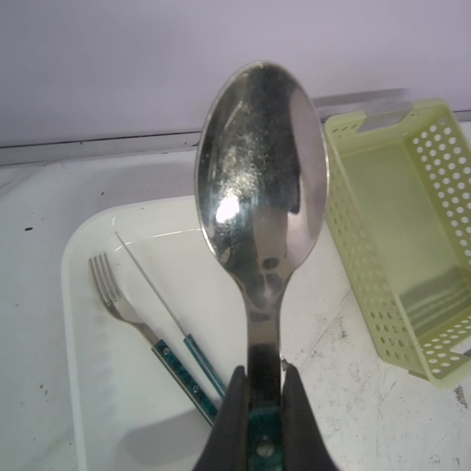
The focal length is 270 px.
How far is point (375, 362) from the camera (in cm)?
33.8
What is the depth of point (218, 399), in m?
0.278
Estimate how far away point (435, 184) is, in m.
0.411
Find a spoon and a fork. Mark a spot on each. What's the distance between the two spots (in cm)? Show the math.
Spoon: pixel (262, 167), depth ≈ 8.9 cm
Fork: pixel (118, 305), depth ≈ 27.3 cm
Difference in the image plane ≈ 17.7 cm
Depth difference = 27.3 - 8.9 = 18.4 cm
Distance = √(difference in the image plane² + depth difference²) = √(17.7² + 18.4²) = 25.5 cm
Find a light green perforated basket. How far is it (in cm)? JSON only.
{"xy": [435, 262], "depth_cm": 39.9}
